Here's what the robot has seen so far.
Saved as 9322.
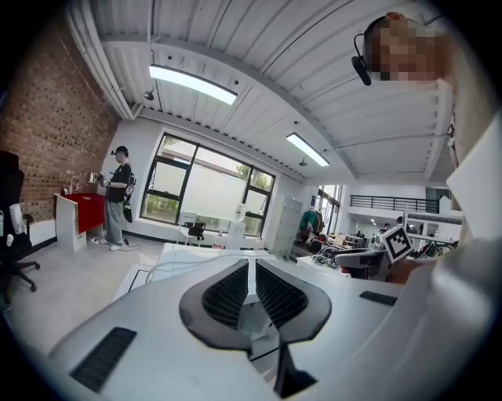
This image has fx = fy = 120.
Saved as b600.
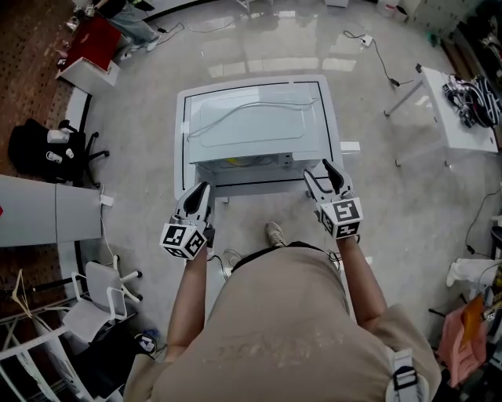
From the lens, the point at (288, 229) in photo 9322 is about 3.62 m away.
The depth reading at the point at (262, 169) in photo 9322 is 3.85 m.
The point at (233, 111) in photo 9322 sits 1.89 m from the camera.
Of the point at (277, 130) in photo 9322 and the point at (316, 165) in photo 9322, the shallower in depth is the point at (277, 130) in photo 9322.
